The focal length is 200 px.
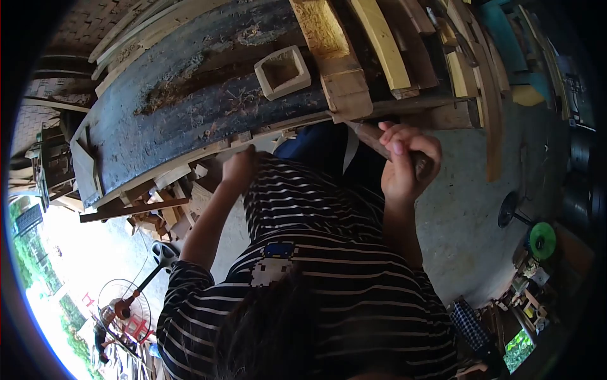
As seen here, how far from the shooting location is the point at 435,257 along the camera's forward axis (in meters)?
1.37

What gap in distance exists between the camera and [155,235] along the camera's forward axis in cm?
113.7

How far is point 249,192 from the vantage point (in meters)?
0.47

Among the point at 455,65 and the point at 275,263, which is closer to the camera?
the point at 275,263

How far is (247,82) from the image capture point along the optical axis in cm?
38.0

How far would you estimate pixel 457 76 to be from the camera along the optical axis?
32.2 centimetres

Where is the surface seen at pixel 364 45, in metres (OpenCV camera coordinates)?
(0.138, -0.339, 0.345)

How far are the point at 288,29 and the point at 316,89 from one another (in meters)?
0.18

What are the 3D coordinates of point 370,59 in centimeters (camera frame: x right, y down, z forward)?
(15.1, -30.6, 35.9)

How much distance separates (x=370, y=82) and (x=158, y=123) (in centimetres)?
56.3

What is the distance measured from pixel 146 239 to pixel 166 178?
82.7cm

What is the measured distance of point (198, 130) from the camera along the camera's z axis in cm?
41.1

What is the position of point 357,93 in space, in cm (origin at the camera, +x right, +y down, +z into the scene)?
(10.6, -19.8, 35.0)

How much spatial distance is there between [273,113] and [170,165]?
1.318 ft

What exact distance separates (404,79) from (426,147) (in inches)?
9.52

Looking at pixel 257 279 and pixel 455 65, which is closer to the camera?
pixel 257 279

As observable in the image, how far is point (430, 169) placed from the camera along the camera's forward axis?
19.0 cm

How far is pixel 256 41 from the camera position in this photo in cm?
36.4

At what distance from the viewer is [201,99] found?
0.39 metres

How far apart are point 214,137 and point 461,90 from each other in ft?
2.12
